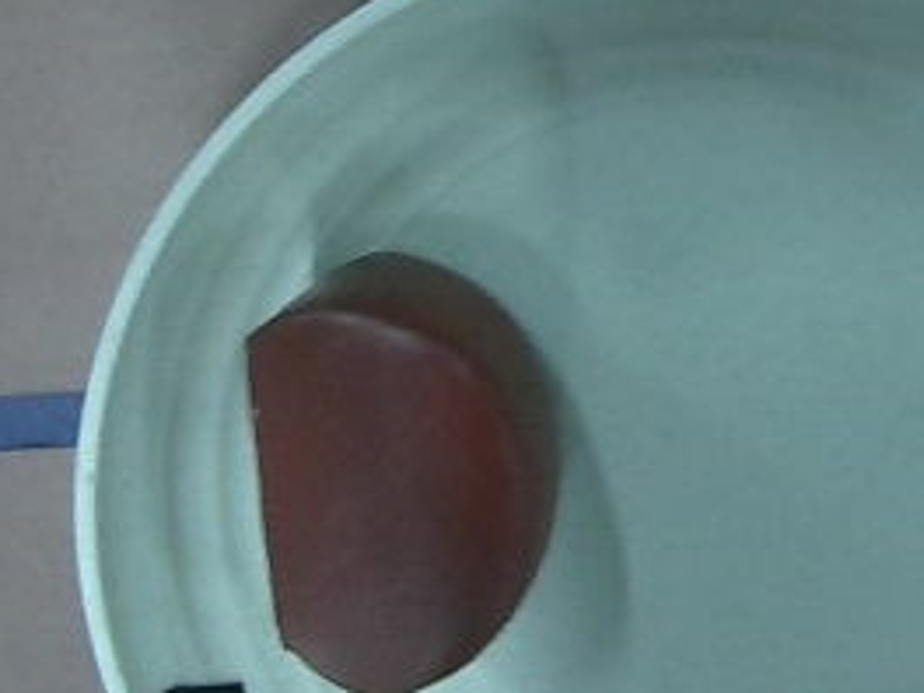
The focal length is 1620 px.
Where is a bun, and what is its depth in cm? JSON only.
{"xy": [397, 484], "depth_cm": 22.4}
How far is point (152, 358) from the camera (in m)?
0.24
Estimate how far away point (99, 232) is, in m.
0.26
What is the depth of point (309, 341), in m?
0.22
